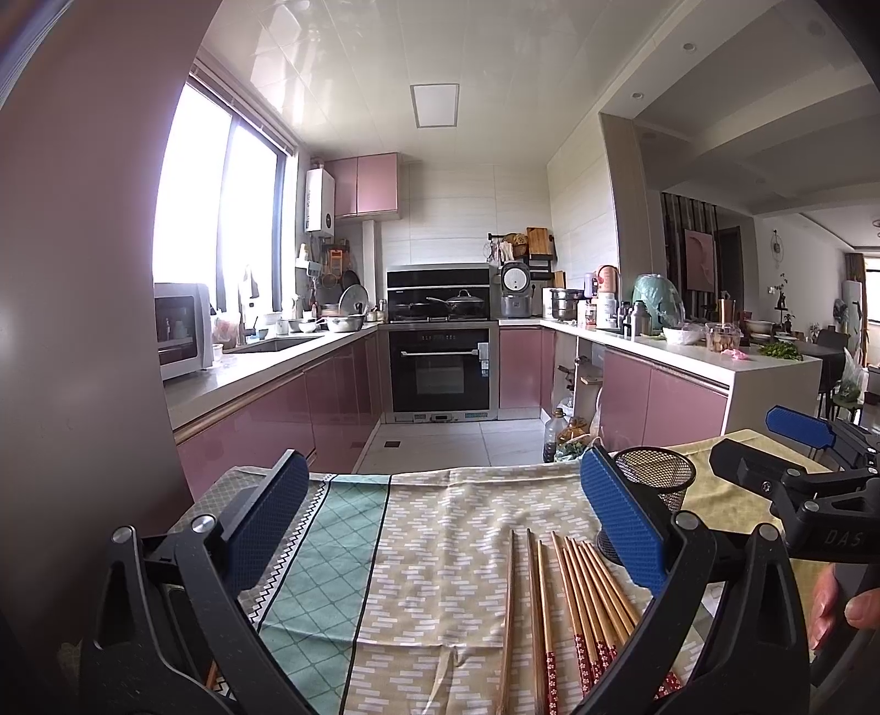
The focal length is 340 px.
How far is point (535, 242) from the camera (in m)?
2.884
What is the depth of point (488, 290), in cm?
286.1
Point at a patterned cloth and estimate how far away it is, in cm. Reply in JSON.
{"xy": [377, 604], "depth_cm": 22.9}
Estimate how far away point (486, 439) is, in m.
2.314
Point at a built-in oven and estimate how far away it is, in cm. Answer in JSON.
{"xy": [444, 366], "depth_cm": 257.2}
